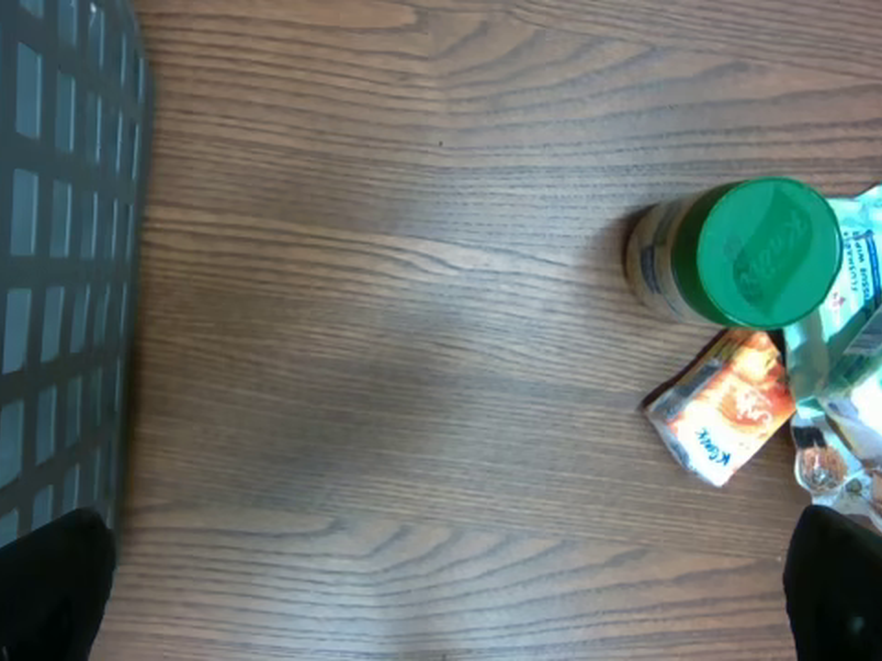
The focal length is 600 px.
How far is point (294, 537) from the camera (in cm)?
34.1
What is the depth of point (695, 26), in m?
0.326
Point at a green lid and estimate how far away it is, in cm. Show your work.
Pixel: (756, 245)
Edge pixels: (673, 253), (840, 253)
Apparent span = 840 - 673 = 167 px
True span ≈ 6.9 cm
Depth = focal length * true span / apparent span = 600 * 6.9 / 167 = 24.8 cm
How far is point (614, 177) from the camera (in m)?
0.331
